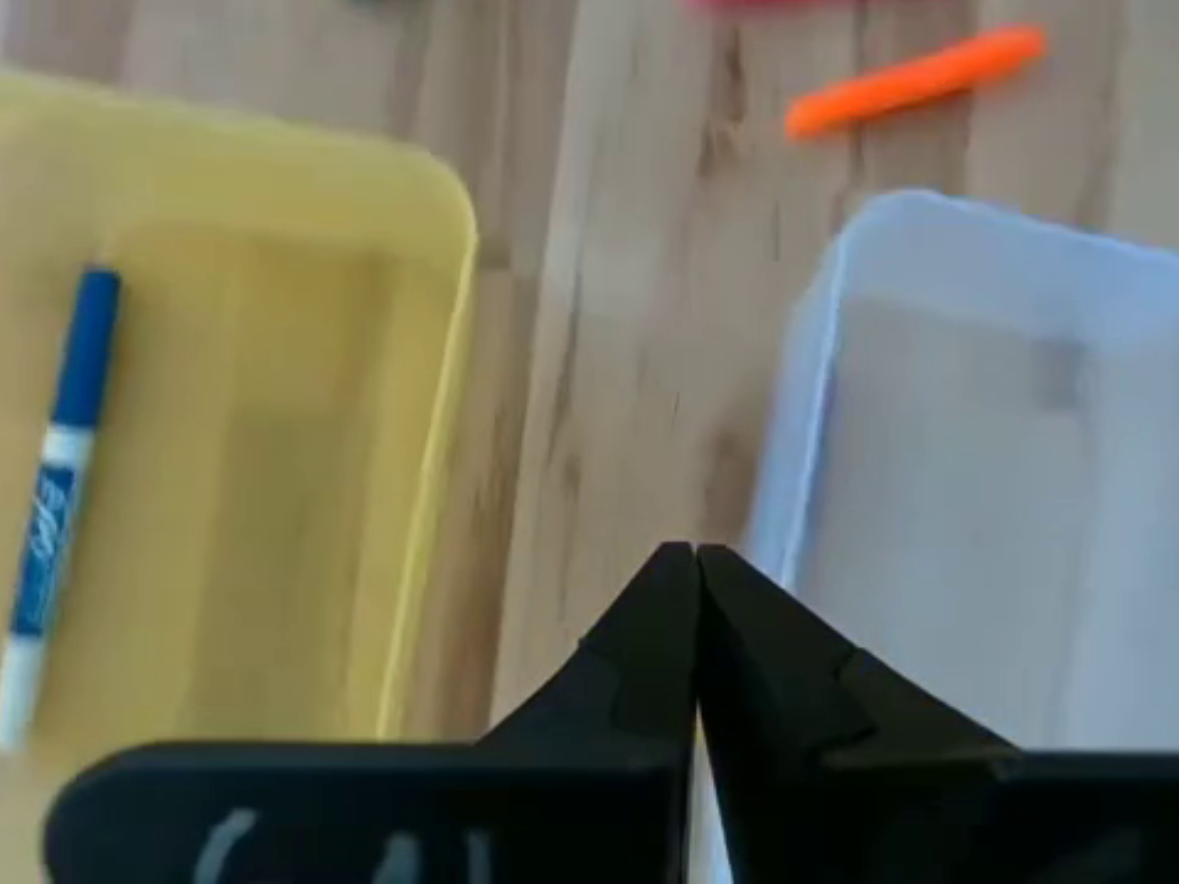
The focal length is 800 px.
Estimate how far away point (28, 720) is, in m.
0.220
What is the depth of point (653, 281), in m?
0.248
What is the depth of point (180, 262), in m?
0.234
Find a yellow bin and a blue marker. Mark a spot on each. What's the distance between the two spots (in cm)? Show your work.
Yellow bin: at (163, 417), depth ≈ 23.3 cm
Blue marker: at (50, 501), depth ≈ 21.8 cm
Offset in the image plane ≈ 3.3 cm
Depth offset = 23.3 - 21.8 = 1.5 cm
Distance = sqrt(offset in the image plane^2 + depth offset^2) = sqrt(3.3^2 + 1.5^2) = 3.6 cm
